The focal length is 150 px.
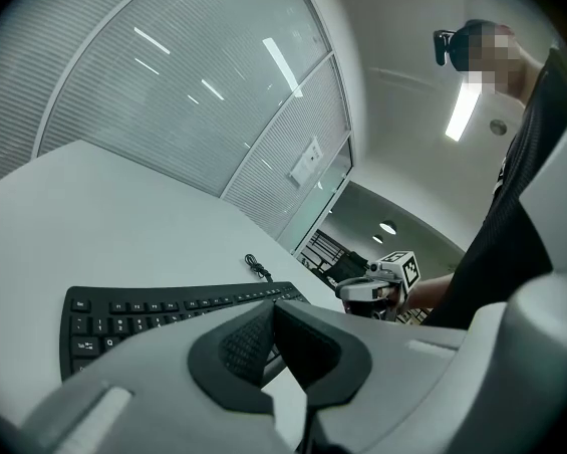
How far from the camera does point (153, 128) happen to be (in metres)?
0.492

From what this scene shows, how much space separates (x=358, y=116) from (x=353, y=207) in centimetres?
209.6

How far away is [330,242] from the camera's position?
2886 mm

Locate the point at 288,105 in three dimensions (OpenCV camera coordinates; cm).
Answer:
(4.9, -91.8, 97.1)

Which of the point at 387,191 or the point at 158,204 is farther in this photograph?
the point at 387,191

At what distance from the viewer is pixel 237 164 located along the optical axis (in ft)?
3.192

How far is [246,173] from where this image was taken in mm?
1077

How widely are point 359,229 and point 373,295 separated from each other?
3490 millimetres

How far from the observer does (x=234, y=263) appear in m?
0.370

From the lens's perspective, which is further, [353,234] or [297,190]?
[353,234]

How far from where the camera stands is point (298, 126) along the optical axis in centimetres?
115.7

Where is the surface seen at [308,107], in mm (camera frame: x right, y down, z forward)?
(228, -1028, 1108)

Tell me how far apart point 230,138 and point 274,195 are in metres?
0.712

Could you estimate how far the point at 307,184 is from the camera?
1.760 meters

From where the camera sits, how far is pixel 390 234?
310.5 cm

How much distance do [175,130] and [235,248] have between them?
690mm

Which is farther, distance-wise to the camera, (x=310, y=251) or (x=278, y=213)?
(x=310, y=251)

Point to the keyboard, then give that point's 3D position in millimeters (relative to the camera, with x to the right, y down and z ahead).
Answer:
(153, 314), at (-132, 90, 109)
